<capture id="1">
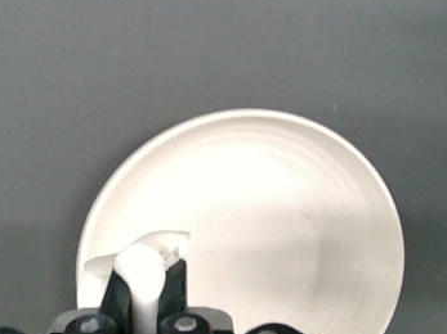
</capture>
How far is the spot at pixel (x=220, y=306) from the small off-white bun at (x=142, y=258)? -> 20.3 centimeters
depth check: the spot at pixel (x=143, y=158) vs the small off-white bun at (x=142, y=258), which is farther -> The spot at pixel (x=143, y=158)
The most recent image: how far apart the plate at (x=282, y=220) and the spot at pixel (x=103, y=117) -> 13.1 centimeters
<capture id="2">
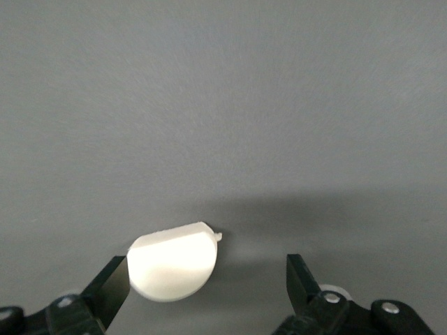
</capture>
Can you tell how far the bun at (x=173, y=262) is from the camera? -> 18.5 centimeters
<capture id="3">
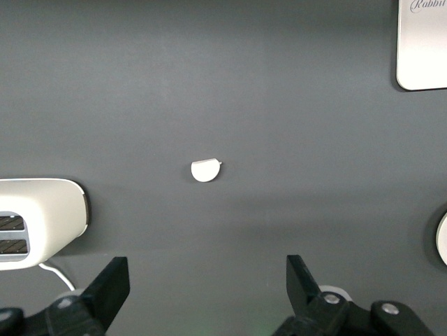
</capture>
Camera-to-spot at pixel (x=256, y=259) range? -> 64.4 centimeters
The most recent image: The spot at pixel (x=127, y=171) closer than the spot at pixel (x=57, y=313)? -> No
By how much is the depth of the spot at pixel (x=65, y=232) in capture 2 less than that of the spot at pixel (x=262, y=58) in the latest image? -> 35.3 centimeters
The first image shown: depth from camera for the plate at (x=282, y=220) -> 32.9 centimeters
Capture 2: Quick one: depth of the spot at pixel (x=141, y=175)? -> 21.8 centimeters
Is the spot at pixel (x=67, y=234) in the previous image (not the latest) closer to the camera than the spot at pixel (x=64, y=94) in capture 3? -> Yes
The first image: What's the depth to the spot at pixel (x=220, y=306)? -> 33.4 centimeters
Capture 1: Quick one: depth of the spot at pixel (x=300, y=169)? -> 31.8 centimeters
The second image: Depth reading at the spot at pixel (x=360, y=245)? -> 22.2 centimeters
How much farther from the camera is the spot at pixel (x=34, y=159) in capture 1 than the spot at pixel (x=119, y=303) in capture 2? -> 15.9 centimeters
